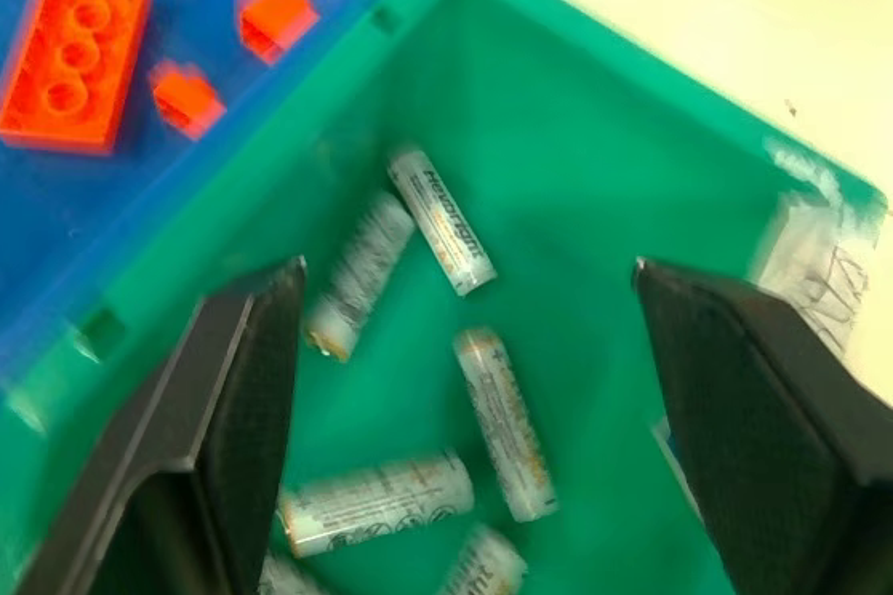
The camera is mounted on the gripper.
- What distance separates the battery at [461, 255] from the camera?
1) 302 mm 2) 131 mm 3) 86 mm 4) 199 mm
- 4) 199 mm
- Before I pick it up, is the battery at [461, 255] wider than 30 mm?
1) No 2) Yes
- 1) No
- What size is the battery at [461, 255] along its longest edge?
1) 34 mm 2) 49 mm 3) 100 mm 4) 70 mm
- 2) 49 mm
